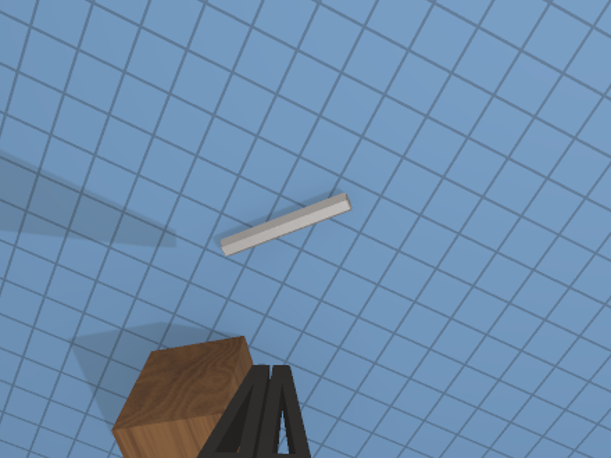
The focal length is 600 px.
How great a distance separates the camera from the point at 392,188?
147 mm

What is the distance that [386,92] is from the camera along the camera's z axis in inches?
5.41

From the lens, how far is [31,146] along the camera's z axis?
0.149 meters

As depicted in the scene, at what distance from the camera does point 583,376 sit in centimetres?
16.6

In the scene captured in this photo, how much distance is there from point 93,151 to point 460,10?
92mm

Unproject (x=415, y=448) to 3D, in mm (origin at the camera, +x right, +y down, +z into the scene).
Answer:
(33, 66, 180)

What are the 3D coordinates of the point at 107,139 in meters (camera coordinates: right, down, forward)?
(-0.048, -0.022, 0.147)

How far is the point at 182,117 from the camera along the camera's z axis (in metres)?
0.143

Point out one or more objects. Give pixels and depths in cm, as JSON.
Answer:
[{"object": "block", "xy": [177, 412], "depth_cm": 14.3}]

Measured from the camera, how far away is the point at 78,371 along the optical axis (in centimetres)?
17.5

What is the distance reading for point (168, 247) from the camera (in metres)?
0.157

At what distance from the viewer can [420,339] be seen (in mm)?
164
